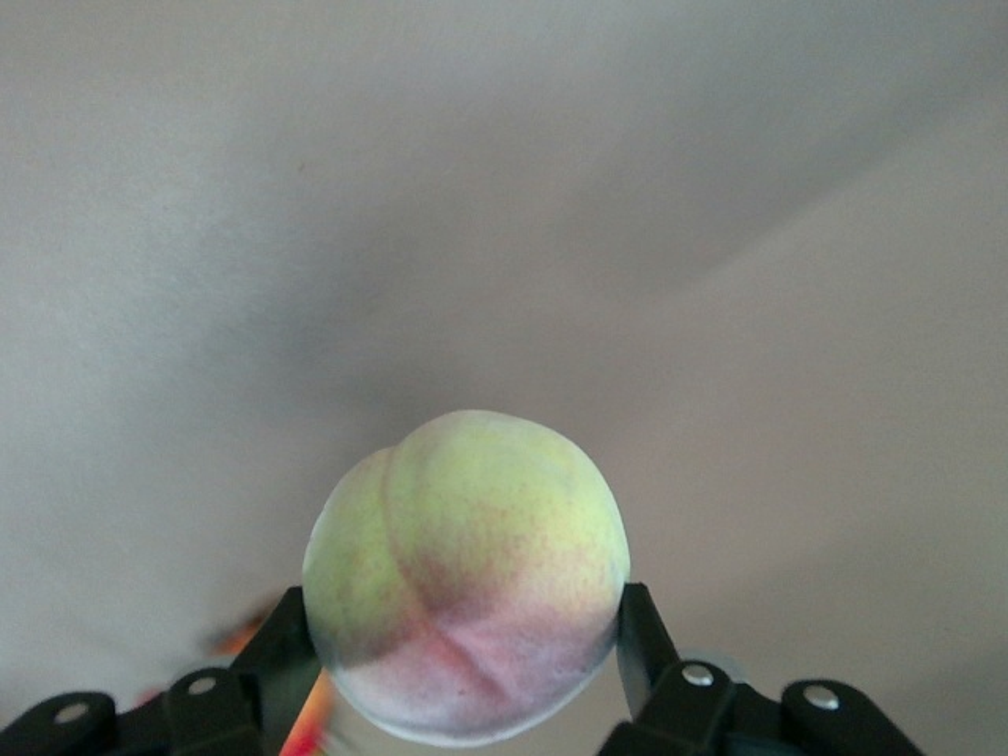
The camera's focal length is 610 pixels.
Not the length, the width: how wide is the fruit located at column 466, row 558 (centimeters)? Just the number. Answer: 7.3
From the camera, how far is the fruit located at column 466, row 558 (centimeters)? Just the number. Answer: 12.3
